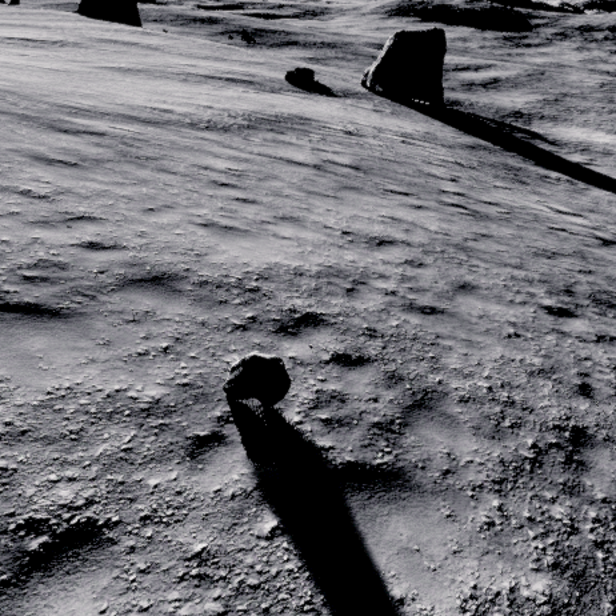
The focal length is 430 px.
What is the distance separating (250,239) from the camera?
8.43m

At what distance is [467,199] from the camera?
15347 millimetres

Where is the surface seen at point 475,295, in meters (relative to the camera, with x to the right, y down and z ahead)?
(3.43, -0.24, 8.49)

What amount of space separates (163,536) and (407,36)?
4890 centimetres

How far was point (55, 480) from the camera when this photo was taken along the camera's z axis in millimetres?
3457

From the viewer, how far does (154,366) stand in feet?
16.0

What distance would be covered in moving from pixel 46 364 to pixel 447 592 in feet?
14.4

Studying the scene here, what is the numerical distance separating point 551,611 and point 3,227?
8.23 m

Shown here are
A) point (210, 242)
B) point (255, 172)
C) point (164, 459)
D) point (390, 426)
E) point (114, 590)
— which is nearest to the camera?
point (114, 590)

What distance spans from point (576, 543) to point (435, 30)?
160ft

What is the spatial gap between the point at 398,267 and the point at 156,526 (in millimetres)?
6789

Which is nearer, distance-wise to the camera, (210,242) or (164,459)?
(164,459)

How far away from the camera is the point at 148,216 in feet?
27.3

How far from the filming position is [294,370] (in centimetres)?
541

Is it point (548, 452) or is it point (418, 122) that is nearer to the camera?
point (548, 452)

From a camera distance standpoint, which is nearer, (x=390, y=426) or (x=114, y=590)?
(x=114, y=590)

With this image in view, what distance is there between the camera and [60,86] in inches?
770

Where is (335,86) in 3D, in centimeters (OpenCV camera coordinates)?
(289, -2113, 4364)

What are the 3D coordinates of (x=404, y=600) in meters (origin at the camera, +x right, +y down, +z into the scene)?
(0.78, 2.35, 3.14)

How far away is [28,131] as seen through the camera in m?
11.2

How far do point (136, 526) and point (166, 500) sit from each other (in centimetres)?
29

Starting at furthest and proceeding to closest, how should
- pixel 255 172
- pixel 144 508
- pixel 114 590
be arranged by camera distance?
pixel 255 172, pixel 144 508, pixel 114 590

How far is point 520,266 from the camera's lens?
10.6 metres
